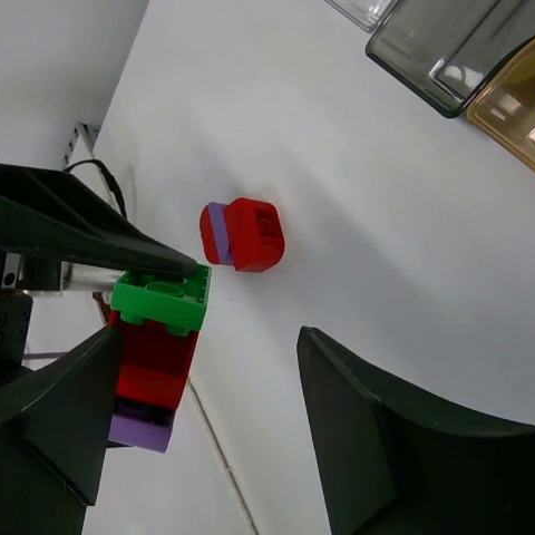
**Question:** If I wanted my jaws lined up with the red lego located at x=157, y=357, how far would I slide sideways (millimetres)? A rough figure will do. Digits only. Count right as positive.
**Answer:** -18

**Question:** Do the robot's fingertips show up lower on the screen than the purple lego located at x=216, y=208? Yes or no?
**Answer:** yes

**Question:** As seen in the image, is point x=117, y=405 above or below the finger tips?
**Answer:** below

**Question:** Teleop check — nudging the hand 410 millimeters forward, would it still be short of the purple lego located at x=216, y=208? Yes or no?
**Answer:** no

